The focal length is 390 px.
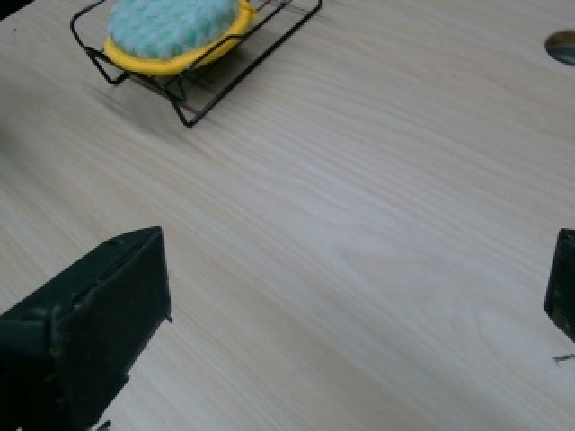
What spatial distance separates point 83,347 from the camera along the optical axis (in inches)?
2.51

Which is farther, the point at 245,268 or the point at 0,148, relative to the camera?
the point at 0,148

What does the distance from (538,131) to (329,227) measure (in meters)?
0.176

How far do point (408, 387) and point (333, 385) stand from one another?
4.2 centimetres

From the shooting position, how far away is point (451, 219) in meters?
0.256

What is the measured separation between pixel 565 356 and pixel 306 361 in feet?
0.474

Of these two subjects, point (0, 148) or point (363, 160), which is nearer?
point (363, 160)

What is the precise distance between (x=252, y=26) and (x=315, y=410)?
358 mm

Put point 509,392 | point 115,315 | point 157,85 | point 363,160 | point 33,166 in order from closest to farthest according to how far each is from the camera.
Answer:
point 115,315 < point 509,392 < point 363,160 < point 157,85 < point 33,166

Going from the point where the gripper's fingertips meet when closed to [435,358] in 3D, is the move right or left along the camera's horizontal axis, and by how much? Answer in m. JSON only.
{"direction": "right", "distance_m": 0.066}

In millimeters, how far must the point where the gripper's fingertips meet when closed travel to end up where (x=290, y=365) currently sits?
143

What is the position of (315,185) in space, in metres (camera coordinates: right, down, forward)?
(0.021, -0.022, 0.290)

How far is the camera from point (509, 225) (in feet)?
0.810

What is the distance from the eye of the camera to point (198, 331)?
0.250 metres

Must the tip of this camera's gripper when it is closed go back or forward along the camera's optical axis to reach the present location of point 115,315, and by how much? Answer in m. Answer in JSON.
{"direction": "back", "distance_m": 0.040}

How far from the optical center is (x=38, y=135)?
1.224 feet

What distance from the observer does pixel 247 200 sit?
0.294 m

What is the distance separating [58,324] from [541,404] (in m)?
0.229

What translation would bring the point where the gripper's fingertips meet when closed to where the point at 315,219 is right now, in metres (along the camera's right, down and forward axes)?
(0.002, -0.003, 0.164)

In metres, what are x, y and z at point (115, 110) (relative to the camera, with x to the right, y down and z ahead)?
(-0.156, -0.097, 0.371)

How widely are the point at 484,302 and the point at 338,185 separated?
12.5cm

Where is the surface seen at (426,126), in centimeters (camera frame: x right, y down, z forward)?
(11.0, -7.0, 30.0)

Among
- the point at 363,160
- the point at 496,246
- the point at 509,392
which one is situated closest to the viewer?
the point at 509,392

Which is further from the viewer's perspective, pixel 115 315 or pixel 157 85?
pixel 157 85

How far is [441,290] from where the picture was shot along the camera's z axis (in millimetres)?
234

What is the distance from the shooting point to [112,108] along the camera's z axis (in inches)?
14.74

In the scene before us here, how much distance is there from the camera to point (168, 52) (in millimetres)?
303
